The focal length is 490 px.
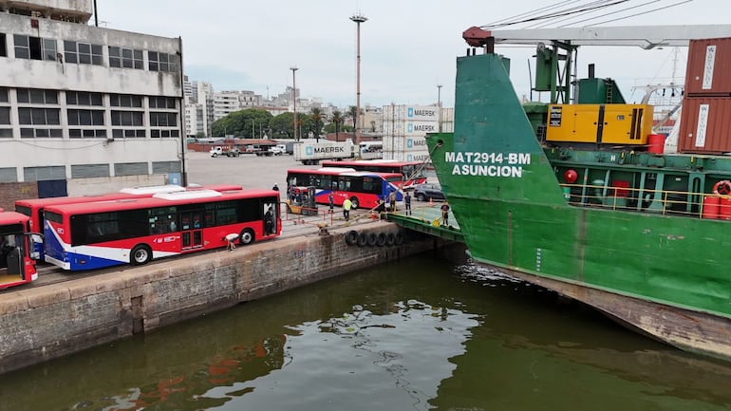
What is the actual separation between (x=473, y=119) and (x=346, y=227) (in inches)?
341

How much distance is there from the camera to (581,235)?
15.5 meters

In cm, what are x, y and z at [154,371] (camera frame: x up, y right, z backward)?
(-443, -563, -1315)

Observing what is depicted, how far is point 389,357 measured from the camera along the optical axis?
46.3ft

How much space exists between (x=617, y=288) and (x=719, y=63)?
290 inches

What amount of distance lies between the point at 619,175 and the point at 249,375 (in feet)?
43.8

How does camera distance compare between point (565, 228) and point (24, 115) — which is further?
point (24, 115)

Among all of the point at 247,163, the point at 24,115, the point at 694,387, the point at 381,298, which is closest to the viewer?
the point at 694,387

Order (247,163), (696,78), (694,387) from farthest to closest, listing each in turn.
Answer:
(247,163) → (696,78) → (694,387)

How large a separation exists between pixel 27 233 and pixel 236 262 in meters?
6.35

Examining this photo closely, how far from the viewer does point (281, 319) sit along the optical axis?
17.0 meters

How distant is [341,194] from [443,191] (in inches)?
468

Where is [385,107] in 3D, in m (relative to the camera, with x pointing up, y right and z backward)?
(9.45, 1.97, -47.66)

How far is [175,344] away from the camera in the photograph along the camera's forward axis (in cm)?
1475

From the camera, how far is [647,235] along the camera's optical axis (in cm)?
1450

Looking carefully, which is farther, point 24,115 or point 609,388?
point 24,115

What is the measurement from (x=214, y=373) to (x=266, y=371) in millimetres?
1386

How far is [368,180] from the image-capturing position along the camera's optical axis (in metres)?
28.3

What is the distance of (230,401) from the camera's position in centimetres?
1180

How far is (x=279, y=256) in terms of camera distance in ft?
62.7

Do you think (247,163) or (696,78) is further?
(247,163)

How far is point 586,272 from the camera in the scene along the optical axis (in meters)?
15.5

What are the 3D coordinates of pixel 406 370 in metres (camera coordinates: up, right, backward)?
(-4.49, 1.12, -13.39)
